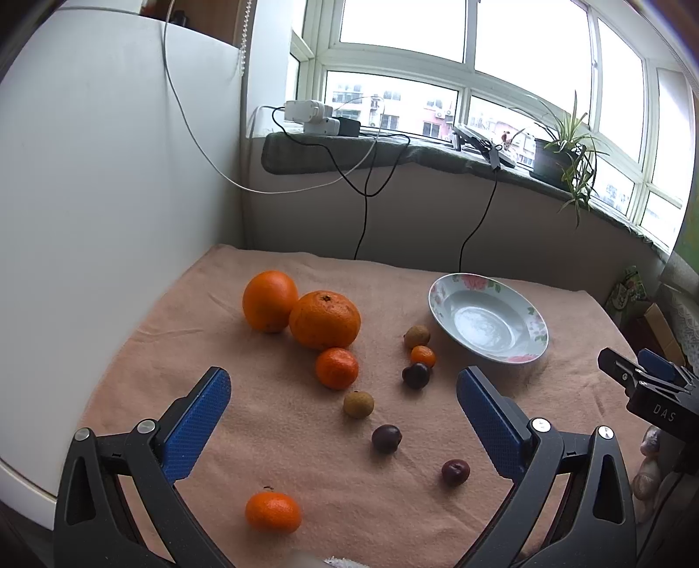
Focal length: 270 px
Question: Tell me how far into the scene the longan sits, measured from the camera. Measure in centimeters. Number only.
Answer: 20.8

Question: The longan: how wide, in centimeters? Number only.
Answer: 2.7

